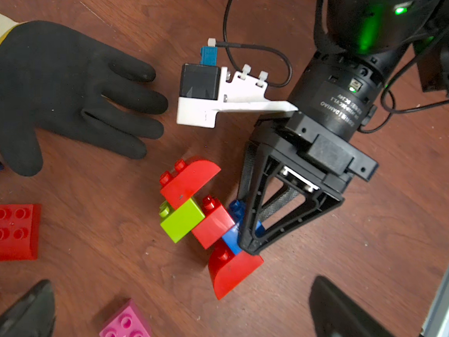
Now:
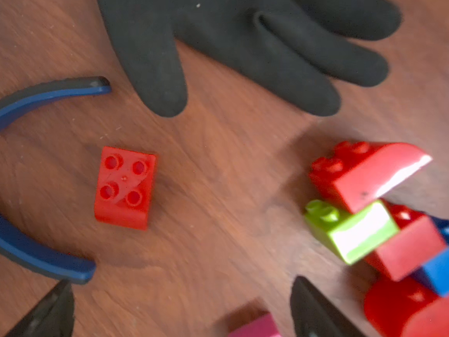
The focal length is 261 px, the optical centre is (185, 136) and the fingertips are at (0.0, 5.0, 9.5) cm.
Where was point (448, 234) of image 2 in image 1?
[237, 215]
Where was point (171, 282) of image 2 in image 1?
[58, 295]
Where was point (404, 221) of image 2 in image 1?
[210, 209]
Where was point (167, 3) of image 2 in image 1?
[29, 112]
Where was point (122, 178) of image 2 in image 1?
[10, 223]
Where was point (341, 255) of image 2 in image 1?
[171, 239]
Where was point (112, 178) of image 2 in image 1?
[2, 225]
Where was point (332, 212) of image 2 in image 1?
[165, 209]
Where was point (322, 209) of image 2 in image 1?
[161, 208]
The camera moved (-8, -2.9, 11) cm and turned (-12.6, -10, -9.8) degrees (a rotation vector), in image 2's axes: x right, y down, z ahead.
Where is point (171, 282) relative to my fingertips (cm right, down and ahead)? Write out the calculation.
Match in image 1: (58, 295)
Lens distortion: small
With the camera's turn undone = (58, 295) rotated by (12.6, 10, 9.8) degrees = (102, 201)
Shift in y = 201 − 282 = -81 px
Pixels from centre = 201 − 136 = 65 px
Depth = (focal length × move down − pixels from centre × move ahead) / shift = (261 × (-2.9) − 65 × 11) / (-81) = (-756.9 − 715) / (-81) = -1471.9 / (-81) = 18.2 cm
Right of the camera ≈ -0.9 cm
Down from the camera ≈ 9.6 cm
Offset = (right, down, depth) − fingertips = (-0.9, 9.6, 18.2) − (0.0, 5.0, 9.5) = (-0.9, 4.6, 8.7) cm
Between the fingers? no
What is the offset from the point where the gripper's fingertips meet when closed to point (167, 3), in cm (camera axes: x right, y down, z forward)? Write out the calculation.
Match in image 1: (29, 112)
Lens distortion: small
With the camera's turn undone = (29, 112) rotated by (12.6, 10, 9.8) degrees = (90, 34)
Shift in x = 90 − 167 = -77 px
Pixels from centre = 90 − 185 = -95 px
Depth = (focal length × move right − pixels from centre × move ahead) / shift = (261 × (-8) − (-95) × 11) / (-77) = (-2088 − (-1045)) / (-77) = -1043 / (-77) = 13.5 cm
Right of the camera ≈ -0.9 cm
Down from the camera ≈ -6.5 cm
Offset = (right, down, depth) − fingertips = (-0.9, -6.5, 13.5) − (0.0, 5.0, 9.5) = (-0.9, -11.5, 4.0) cm
Between the fingers? no
